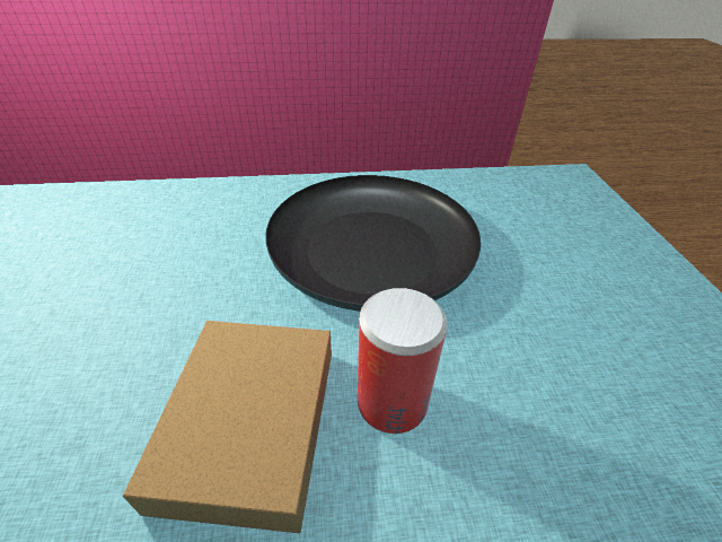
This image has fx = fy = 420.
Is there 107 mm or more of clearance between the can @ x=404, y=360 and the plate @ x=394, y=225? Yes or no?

No.

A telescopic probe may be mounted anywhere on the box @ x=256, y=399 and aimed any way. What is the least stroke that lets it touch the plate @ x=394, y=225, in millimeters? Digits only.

44

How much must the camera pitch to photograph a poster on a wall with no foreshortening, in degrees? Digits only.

42

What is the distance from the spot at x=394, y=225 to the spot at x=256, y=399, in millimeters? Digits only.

335

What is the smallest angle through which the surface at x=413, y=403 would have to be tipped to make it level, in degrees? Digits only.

90

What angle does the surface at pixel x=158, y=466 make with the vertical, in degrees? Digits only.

90

